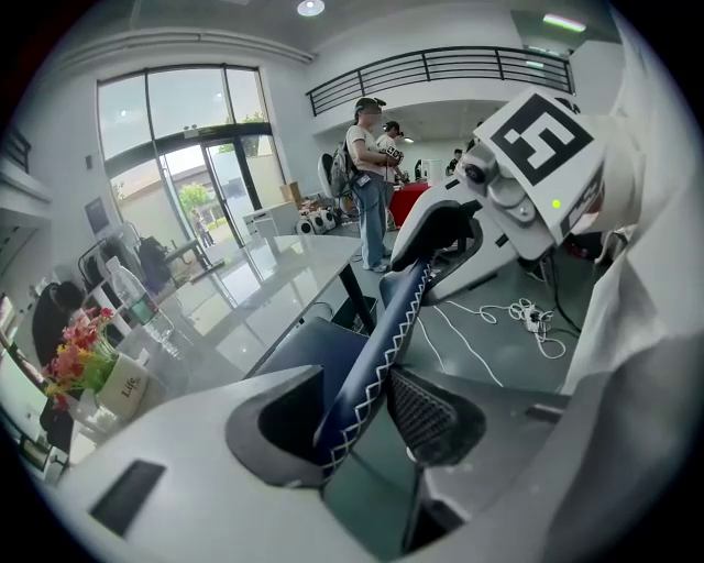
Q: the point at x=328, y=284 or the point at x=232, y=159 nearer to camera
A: The point at x=328, y=284 and the point at x=232, y=159 differ in depth, and the closer of them is the point at x=328, y=284.
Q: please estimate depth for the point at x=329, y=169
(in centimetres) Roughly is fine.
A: The distance from the camera to the point at x=329, y=169 is 132 cm.
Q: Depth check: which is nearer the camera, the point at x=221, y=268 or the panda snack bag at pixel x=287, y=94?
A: This photo doesn't show any panda snack bag.
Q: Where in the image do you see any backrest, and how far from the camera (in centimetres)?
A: x=386, y=341, 10 cm
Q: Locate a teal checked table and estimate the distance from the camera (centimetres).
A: I can't tell, because I don't see any teal checked table.
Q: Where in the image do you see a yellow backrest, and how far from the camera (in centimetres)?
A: There isn't a yellow backrest in this view.
